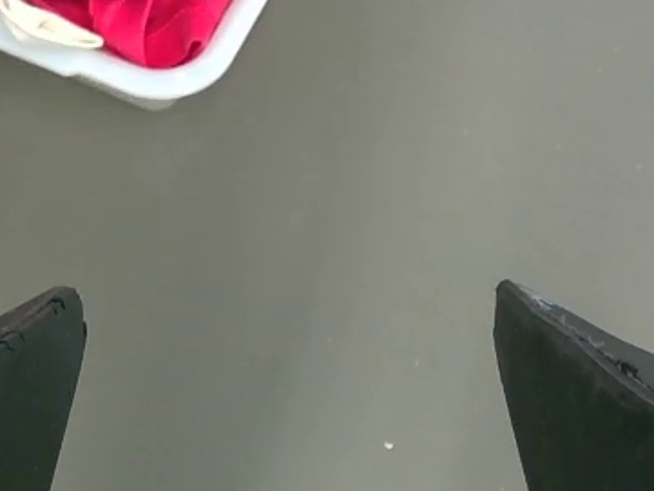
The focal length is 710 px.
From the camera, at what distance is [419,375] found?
1.354ft

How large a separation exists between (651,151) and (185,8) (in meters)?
0.331

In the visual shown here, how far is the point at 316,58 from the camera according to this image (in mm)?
452

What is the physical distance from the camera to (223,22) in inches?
12.93

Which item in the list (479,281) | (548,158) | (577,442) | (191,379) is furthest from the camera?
(548,158)

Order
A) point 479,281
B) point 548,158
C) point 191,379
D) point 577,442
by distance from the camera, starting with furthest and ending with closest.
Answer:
point 548,158 → point 479,281 → point 191,379 → point 577,442

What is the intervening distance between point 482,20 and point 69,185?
29.6 cm

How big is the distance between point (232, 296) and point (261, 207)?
56 millimetres

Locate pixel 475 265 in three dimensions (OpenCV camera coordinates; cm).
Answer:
(9.0, 1.2, 43.8)

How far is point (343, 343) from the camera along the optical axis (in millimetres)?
408

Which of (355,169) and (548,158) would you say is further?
(548,158)

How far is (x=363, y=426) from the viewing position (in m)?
0.398

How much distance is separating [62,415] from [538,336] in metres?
0.089

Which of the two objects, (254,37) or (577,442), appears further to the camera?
(254,37)

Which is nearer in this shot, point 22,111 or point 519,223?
point 22,111

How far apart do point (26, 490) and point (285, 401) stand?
0.921ft

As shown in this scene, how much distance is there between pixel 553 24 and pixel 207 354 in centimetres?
33.0

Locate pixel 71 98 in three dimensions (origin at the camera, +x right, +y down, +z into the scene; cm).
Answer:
(-15.3, -8.8, 41.0)

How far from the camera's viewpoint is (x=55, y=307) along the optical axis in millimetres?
130

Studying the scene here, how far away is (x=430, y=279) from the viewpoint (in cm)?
43.0

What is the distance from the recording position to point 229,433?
38.2 centimetres

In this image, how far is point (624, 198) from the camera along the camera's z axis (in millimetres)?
474

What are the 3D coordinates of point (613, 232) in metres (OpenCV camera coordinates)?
(0.183, -0.008, 0.465)
